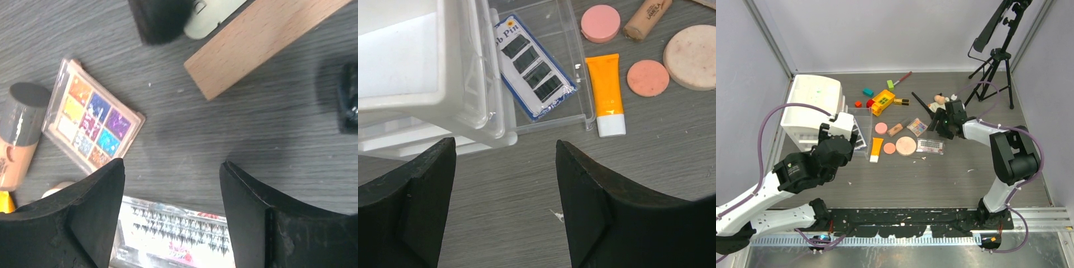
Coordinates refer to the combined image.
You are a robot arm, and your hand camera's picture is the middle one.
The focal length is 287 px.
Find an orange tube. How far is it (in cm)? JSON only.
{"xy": [606, 93], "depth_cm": 38.6}
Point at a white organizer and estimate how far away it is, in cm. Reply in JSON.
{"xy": [361, 50], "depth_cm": 26.6}
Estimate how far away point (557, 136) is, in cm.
40.7
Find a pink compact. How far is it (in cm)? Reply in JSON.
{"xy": [600, 22], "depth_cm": 41.3}
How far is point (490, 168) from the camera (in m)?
0.42
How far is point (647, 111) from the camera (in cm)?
38.3
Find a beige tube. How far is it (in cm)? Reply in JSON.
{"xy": [649, 10], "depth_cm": 38.5}
